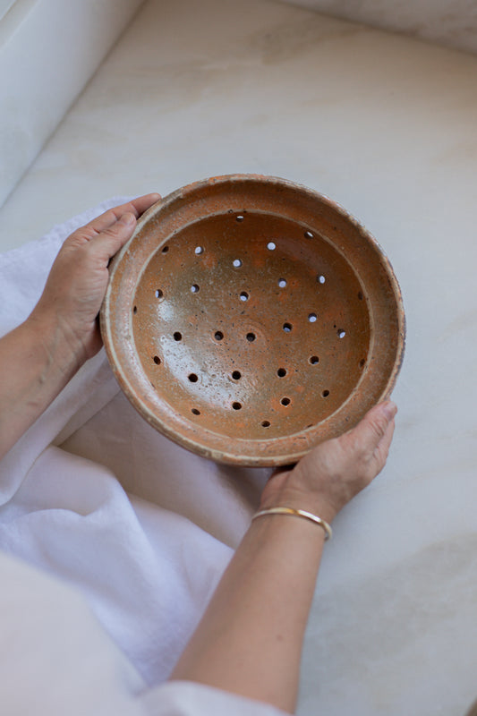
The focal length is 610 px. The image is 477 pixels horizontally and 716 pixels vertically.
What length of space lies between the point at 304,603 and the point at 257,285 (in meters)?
0.38

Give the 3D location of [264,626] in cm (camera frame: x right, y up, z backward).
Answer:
(2, -24, -55)

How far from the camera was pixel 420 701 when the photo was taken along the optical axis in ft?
2.18

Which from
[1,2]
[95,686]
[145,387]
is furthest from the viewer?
[1,2]

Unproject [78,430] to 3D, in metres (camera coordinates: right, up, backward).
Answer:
(-0.20, -0.09, -0.78)

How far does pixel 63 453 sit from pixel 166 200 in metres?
0.33

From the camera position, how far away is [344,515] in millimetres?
734

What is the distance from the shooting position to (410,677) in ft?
2.21

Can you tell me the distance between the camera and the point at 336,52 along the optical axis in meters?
0.92

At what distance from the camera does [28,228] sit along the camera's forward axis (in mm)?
889

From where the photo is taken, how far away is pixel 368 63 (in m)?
0.91

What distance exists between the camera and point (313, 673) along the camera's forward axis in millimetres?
679

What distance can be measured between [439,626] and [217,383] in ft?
1.23

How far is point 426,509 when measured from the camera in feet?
2.42

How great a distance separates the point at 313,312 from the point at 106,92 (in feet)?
1.65

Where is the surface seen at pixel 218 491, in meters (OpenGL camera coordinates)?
(-0.02, -0.16, -0.71)

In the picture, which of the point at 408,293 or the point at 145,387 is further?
the point at 408,293

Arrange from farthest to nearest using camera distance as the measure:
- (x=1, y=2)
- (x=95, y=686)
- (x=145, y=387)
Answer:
(x=1, y=2), (x=145, y=387), (x=95, y=686)

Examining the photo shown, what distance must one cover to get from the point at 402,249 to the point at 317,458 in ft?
1.16

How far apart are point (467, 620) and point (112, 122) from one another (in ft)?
2.72

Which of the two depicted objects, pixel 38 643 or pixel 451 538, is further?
pixel 451 538

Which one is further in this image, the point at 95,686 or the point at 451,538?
the point at 451,538

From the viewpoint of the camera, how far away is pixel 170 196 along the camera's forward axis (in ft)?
2.23
